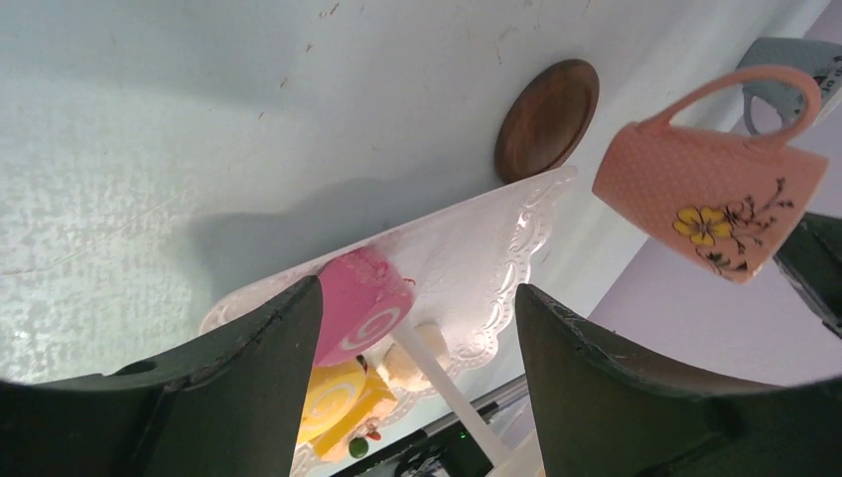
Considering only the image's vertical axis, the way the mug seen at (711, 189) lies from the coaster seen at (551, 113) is down.
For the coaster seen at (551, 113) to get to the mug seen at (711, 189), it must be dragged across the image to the right.
